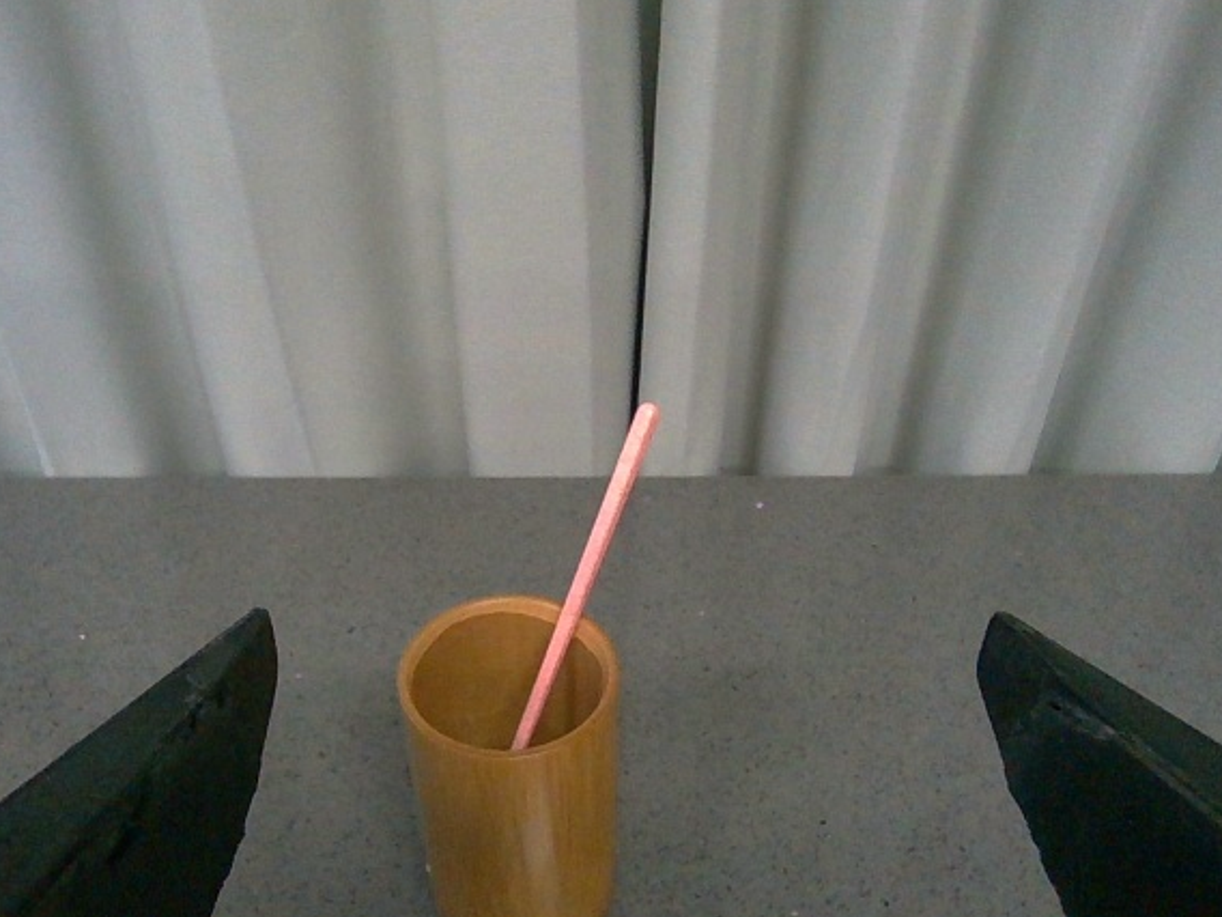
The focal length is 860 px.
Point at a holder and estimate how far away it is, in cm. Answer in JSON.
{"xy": [510, 778], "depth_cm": 28.2}
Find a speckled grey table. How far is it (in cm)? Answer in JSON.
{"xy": [820, 605], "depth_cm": 53.2}
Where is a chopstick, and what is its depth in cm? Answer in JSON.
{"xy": [590, 573], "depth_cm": 32.2}
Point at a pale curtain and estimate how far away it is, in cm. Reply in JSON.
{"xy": [282, 175], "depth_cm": 54.5}
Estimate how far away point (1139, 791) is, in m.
0.076
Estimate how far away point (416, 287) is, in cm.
62.3
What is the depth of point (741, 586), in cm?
54.9
